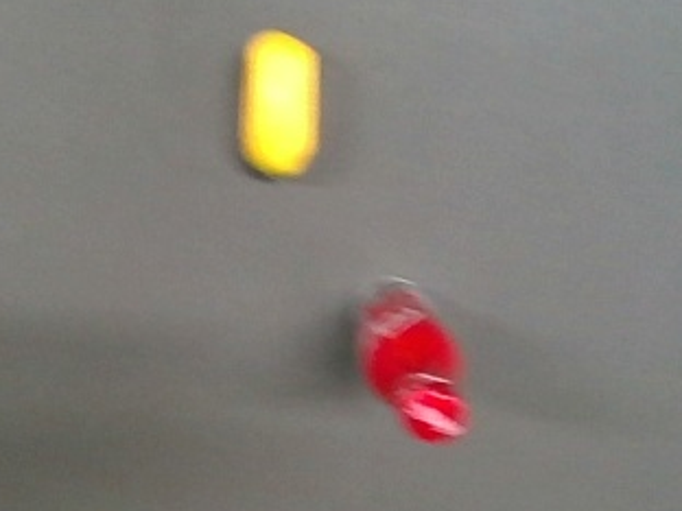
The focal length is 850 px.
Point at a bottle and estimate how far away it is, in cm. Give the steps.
Position in the image: (412, 359)
Endpoints: (376, 394), (453, 337)
Size in pixels = sqrt((453 - 376)^2 + (394 - 337)^2) = 96 px
True size ≈ 5.2 cm
Distance from the camera = focal length * true size / size in pixels = 850 * 5.2 / 96 = 46.0 cm
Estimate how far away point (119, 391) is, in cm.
58.1
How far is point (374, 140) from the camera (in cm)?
53.0
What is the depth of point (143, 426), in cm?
58.8
